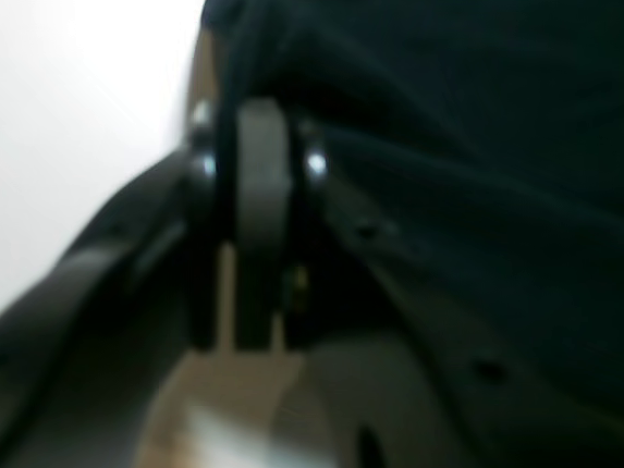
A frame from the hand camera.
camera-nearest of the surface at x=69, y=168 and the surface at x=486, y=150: the surface at x=69, y=168
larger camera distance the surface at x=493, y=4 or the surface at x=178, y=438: the surface at x=493, y=4
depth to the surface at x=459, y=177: 205 millimetres
